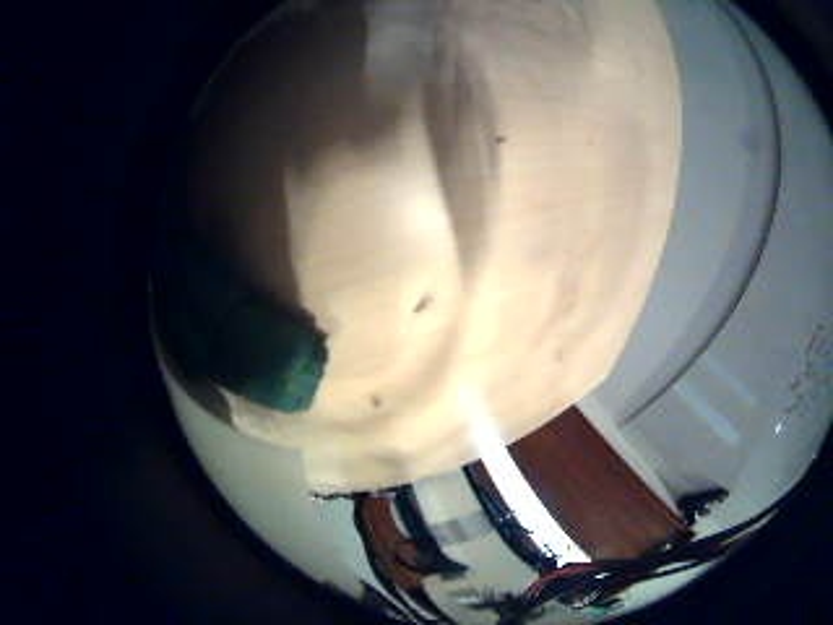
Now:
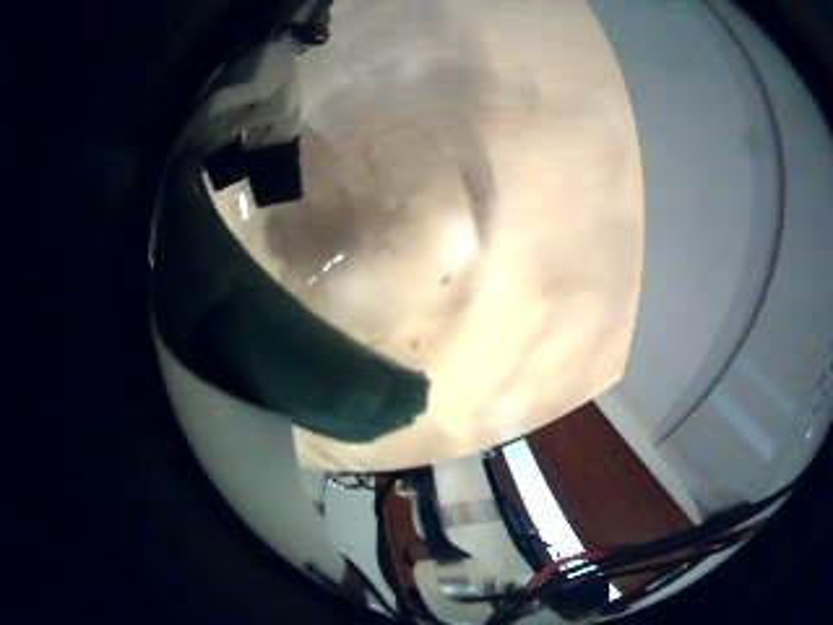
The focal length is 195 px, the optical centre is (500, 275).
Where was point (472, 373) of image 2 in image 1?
[462, 418]
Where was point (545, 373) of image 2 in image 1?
[545, 396]
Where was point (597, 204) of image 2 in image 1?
[647, 195]
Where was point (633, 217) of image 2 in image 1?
[667, 216]
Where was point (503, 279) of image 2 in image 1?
[525, 303]
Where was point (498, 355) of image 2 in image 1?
[498, 394]
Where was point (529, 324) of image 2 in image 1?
[544, 353]
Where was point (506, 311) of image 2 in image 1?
[519, 345]
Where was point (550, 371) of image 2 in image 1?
[551, 392]
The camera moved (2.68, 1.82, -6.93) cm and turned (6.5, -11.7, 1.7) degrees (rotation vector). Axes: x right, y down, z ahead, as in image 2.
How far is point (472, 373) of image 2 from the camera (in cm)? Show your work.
Same point in image 1: (462, 418)
Lens distortion: too large to triangulate
Depth by eye ≈ 17.7 cm
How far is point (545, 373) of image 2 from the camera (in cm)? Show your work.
Same point in image 1: (545, 396)
Lens distortion: too large to triangulate
Depth by eye ≈ 21.1 cm
